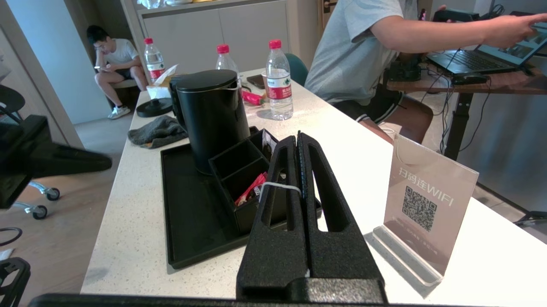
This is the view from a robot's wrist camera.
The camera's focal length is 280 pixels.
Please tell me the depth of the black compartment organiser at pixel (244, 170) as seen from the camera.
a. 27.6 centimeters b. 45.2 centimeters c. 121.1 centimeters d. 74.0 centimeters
b. 45.2 centimeters
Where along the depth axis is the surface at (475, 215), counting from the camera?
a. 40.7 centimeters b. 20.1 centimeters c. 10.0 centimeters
a. 40.7 centimeters
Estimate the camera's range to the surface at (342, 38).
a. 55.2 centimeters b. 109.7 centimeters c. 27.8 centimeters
b. 109.7 centimeters
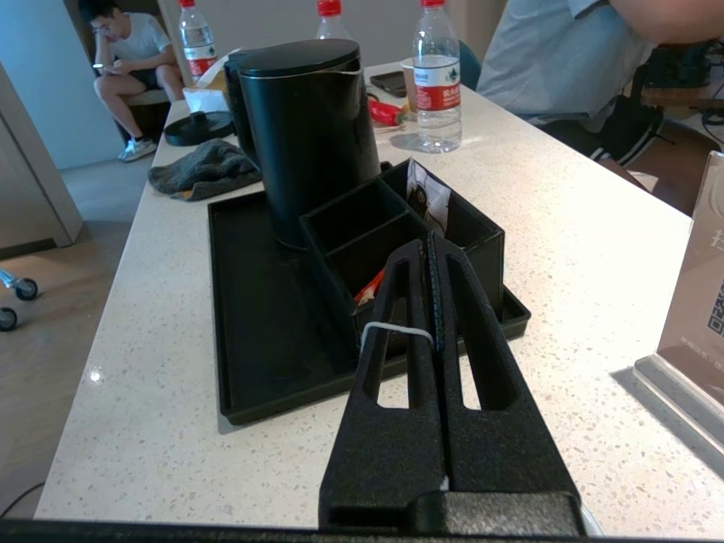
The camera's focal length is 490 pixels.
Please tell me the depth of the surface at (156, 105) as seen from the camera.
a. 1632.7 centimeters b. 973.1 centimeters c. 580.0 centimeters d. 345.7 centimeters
d. 345.7 centimeters
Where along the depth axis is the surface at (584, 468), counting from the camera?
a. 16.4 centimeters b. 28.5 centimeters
b. 28.5 centimeters
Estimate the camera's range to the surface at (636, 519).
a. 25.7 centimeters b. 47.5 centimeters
a. 25.7 centimeters
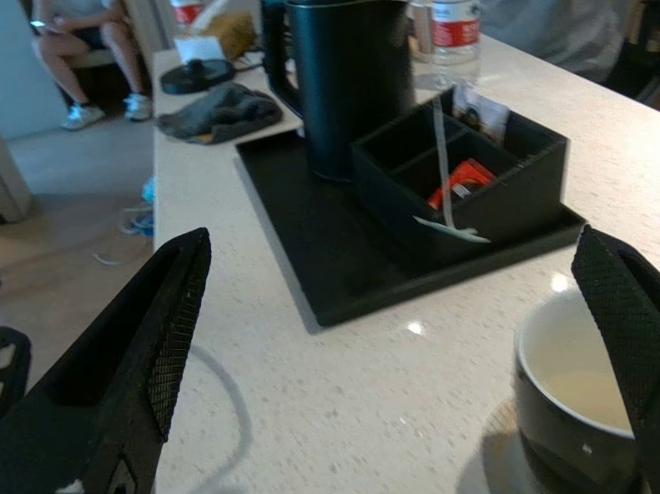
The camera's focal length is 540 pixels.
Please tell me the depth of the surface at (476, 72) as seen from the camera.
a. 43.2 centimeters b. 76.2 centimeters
b. 76.2 centimeters
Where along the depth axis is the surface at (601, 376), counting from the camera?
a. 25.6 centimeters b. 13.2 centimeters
a. 25.6 centimeters
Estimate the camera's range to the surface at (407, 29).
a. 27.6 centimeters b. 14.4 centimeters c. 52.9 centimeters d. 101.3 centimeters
c. 52.9 centimeters
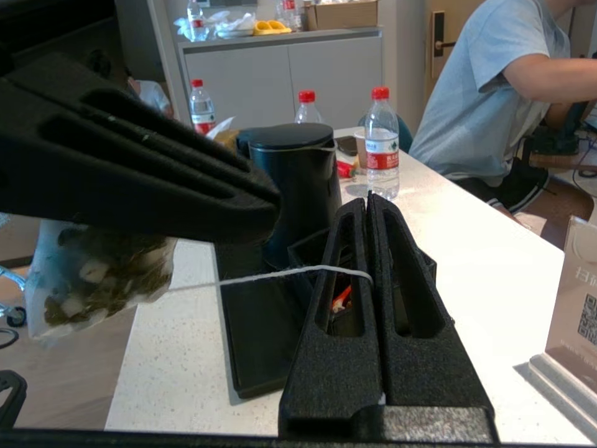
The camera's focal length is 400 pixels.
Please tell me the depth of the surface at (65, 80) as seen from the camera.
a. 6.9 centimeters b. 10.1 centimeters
b. 10.1 centimeters
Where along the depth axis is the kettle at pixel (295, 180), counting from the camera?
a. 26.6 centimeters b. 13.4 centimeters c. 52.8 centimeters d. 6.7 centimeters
c. 52.8 centimeters
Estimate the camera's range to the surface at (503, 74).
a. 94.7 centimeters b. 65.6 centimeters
a. 94.7 centimeters
